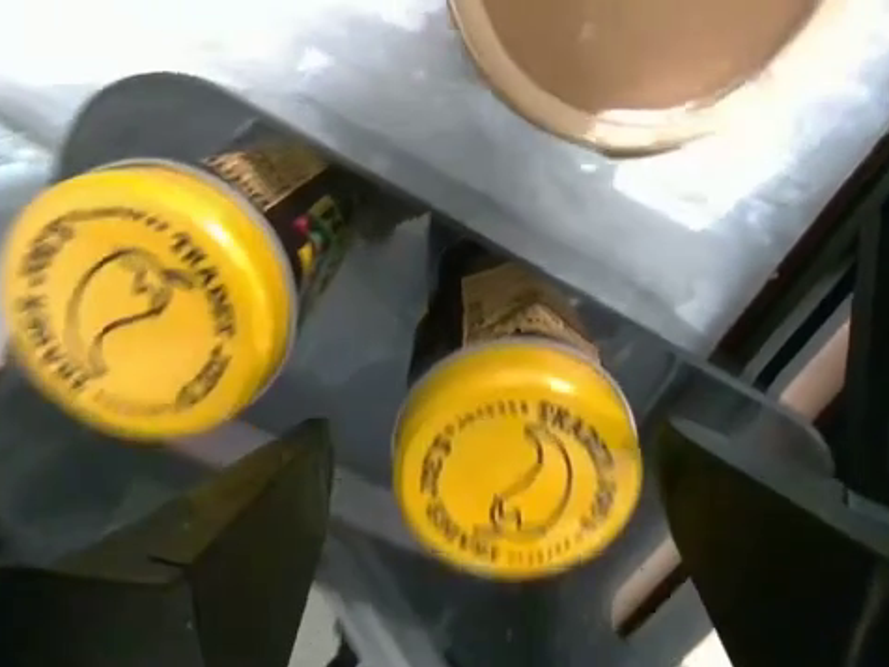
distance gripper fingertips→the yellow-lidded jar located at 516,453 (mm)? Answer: 6 mm.
